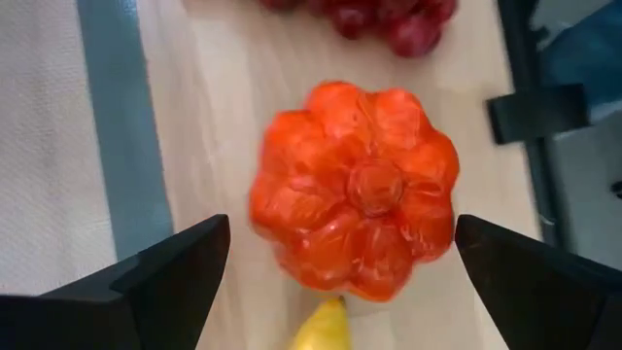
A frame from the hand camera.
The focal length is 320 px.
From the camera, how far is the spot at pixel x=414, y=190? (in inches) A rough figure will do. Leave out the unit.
4
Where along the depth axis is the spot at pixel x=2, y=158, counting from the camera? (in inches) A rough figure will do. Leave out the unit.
5
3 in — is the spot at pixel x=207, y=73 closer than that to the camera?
no
